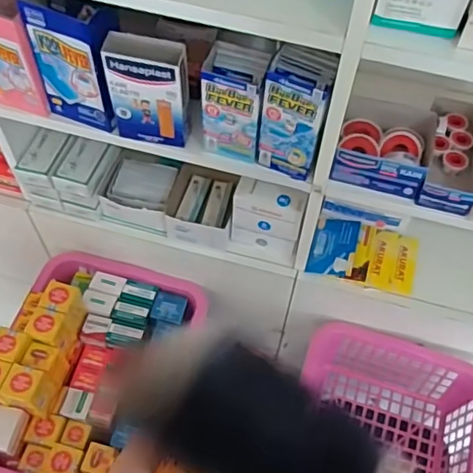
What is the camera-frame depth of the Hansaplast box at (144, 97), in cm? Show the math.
Edges: (144, 36), (144, 141)
Physical size across the line of sight: about 13.6 cm
Size in pixels = 141 - 36 = 105 px
Focal length: about 530 px
Depth = focal length * physical size / size in pixels = 530 * 13.6 / 105 = 68.6 cm
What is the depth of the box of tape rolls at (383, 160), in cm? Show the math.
Edges: (337, 146), (425, 169)
Physical size across the line of sight: about 12.3 cm
Size in pixels = sqrt((425 - 337)^2 + (169 - 146)^2) = 91 px
Depth = focal length * physical size / size in pixels = 530 * 12.3 / 91 = 71.6 cm
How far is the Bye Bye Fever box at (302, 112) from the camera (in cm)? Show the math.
Edges: (309, 48), (280, 172)
Physical size across the line of sight: about 16.2 cm
Size in pixels = sqrt((309 - 280)^2 + (172 - 48)^2) = 127 px
Depth = focal length * physical size / size in pixels = 530 * 16.2 / 127 = 67.6 cm
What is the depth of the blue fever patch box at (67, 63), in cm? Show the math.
Edges: (67, 0), (68, 119)
Physical size across the line of sight: about 15.9 cm
Size in pixels = sqrt((68 - 67)^2 + (119 - 0)^2) = 119 px
Depth = focal length * physical size / size in pixels = 530 * 15.9 / 119 = 70.8 cm
